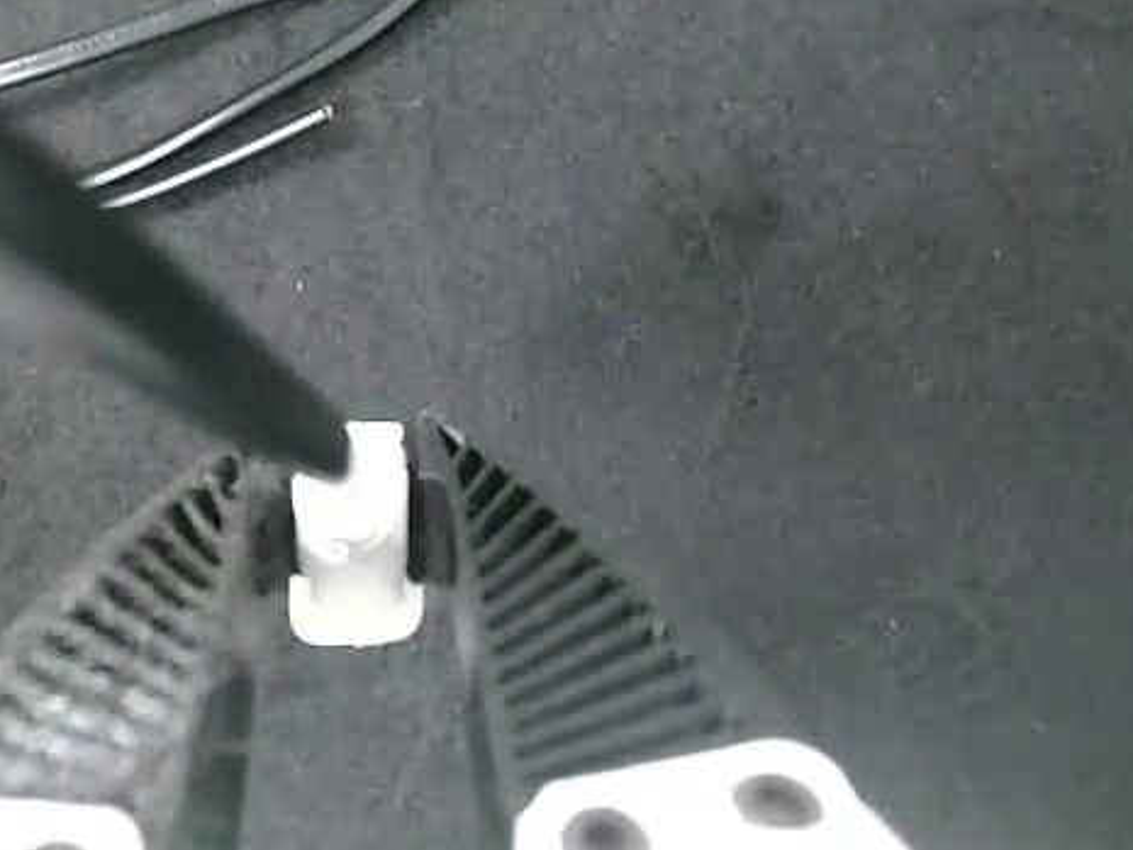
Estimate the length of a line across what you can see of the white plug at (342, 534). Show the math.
True size ≈ 1.2 cm
Edge pixels: (296, 534), (408, 534)
Apparent size = 408 − 296 = 112 px
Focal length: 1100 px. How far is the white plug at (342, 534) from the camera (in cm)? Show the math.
Depth = focal length × true size ÷ apparent size = 1100 × 1.2 ÷ 112 = 11.8 cm
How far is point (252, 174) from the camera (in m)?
0.196
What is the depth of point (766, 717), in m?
0.087
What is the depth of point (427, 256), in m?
0.188
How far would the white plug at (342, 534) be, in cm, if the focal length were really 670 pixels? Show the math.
Depth = focal length × true size ÷ apparent size = 670 × 1.2 ÷ 112 = 7.2 cm
